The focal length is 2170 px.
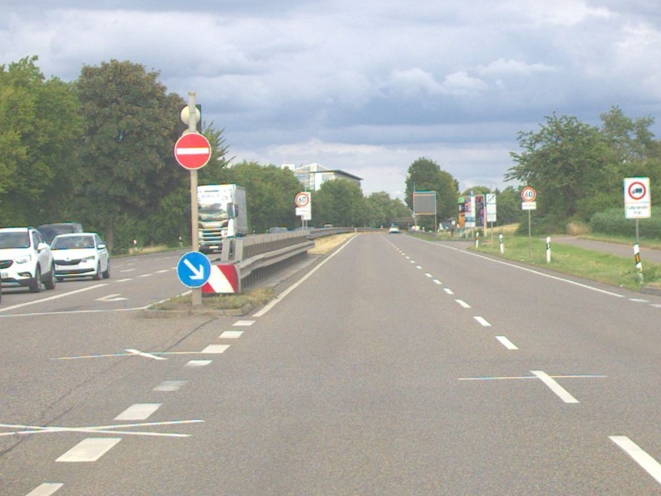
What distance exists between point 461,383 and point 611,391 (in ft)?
5.47

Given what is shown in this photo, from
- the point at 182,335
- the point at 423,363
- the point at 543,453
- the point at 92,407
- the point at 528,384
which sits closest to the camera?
the point at 543,453

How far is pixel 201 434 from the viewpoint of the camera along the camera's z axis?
15.7 meters

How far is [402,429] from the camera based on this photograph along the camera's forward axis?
16.2m

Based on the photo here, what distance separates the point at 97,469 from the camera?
13582 millimetres

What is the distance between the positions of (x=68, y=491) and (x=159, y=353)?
13078 mm

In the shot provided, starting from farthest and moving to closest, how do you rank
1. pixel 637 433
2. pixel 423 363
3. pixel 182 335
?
pixel 182 335, pixel 423 363, pixel 637 433

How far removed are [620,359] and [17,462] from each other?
38.0 feet

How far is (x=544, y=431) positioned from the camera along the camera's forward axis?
1596 centimetres

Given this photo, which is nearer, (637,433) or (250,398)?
(637,433)

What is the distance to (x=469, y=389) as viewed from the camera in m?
20.0

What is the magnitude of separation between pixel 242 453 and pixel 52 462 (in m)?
1.30

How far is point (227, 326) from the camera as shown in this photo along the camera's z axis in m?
31.0

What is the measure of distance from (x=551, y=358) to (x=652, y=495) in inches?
496

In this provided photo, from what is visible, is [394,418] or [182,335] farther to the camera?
[182,335]

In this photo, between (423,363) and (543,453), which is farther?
(423,363)

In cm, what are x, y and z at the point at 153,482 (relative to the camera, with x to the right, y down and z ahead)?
(-105, 139, 1296)

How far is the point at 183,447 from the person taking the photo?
14901mm

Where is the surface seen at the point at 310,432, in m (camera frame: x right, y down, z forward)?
(-0.15, 1.34, 15.88)

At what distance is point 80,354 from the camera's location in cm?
2603

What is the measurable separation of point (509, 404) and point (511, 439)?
9.94ft

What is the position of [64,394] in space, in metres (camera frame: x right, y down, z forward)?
(-2.39, 1.31, 19.62)

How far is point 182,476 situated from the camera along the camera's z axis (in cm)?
1315
